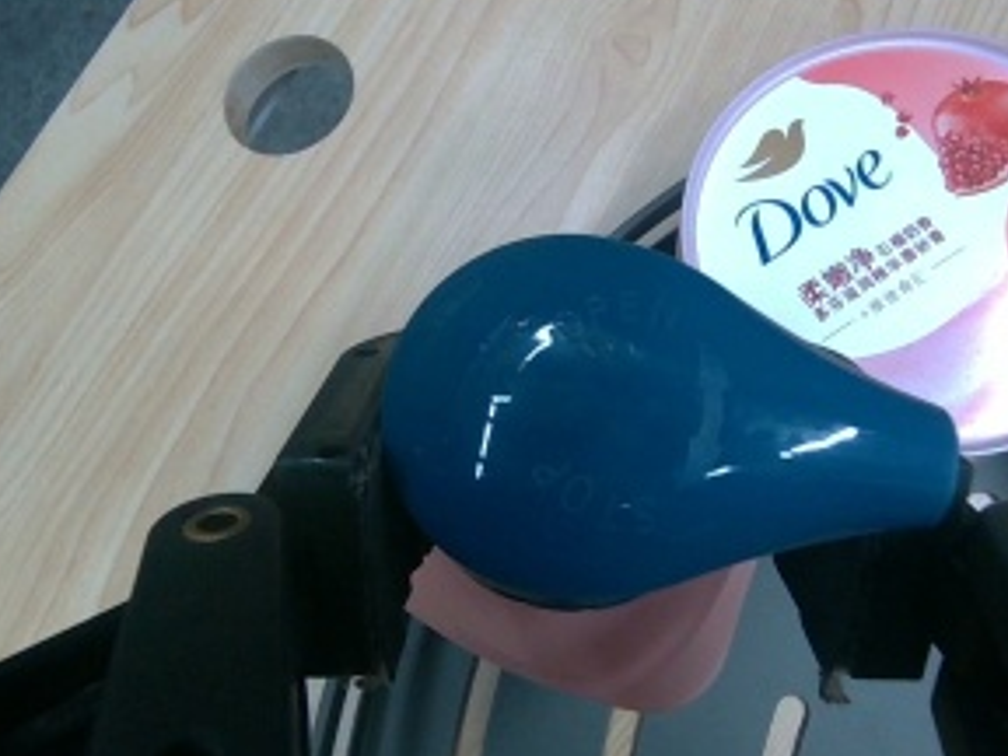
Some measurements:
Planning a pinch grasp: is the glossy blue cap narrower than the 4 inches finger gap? yes
